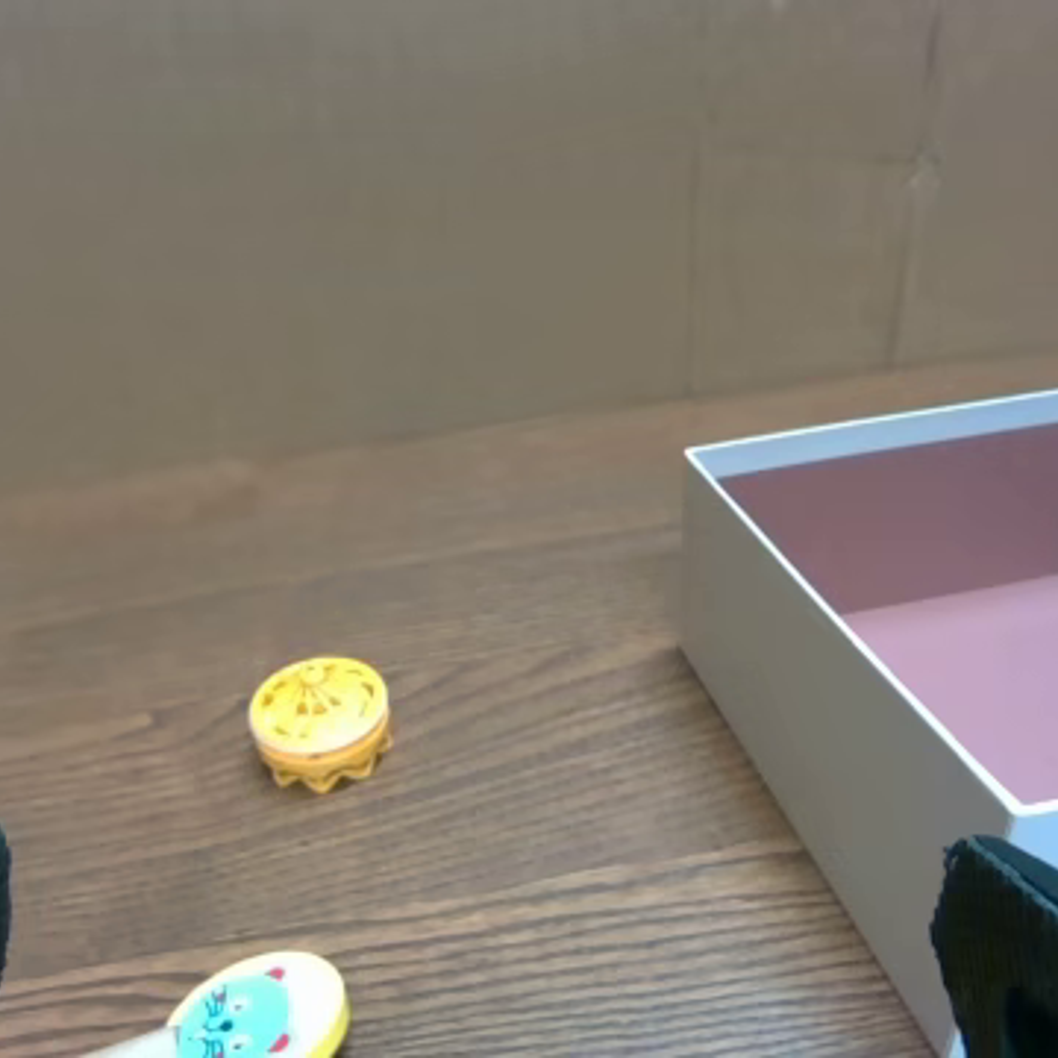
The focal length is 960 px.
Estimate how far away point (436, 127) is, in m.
0.526
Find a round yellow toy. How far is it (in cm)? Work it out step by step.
Pixel: (318, 721)
Edge pixels: (248, 724), (389, 724)
Apparent span = 389 - 248 = 141 px
Physical span ≈ 5.0 cm
Depth = focal length · physical span / apparent span = 960 · 5.0 / 141 = 34.0 cm
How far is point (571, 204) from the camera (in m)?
0.559
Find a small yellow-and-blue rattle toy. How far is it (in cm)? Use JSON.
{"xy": [260, 1012], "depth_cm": 25.1}
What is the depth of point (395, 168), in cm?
53.2
